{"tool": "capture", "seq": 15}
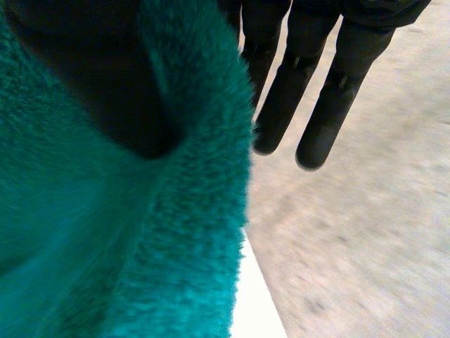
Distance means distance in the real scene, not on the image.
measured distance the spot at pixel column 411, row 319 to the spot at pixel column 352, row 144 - 292 millimeters
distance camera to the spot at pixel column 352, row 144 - 521 millimeters
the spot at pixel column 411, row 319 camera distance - 389 millimeters
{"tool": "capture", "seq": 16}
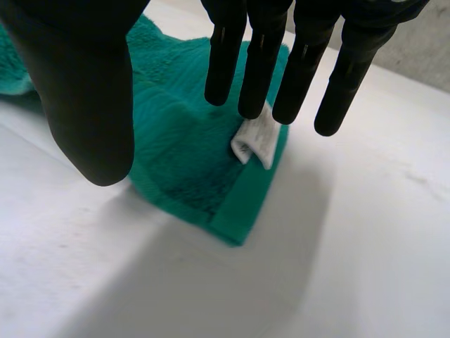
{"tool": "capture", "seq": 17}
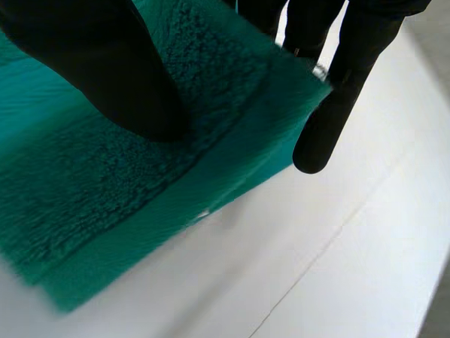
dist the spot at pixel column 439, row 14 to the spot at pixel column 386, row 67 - 146 millimeters
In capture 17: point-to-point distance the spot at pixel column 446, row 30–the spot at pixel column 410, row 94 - 139 millimeters
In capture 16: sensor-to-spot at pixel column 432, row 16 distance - 454 millimeters
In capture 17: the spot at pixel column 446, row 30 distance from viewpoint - 496 millimeters
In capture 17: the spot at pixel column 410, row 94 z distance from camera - 472 millimeters
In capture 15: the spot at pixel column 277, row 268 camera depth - 527 millimeters
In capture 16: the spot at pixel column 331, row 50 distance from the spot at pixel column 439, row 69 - 188 millimeters
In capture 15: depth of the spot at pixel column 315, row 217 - 517 millimeters
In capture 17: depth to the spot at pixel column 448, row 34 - 496 millimeters
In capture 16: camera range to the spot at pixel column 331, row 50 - 524 millimeters
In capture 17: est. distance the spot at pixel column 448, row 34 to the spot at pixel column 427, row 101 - 120 millimeters
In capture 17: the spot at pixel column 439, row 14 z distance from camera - 493 millimeters
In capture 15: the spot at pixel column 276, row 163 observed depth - 600 millimeters
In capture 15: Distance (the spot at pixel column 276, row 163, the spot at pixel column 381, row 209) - 219 millimeters
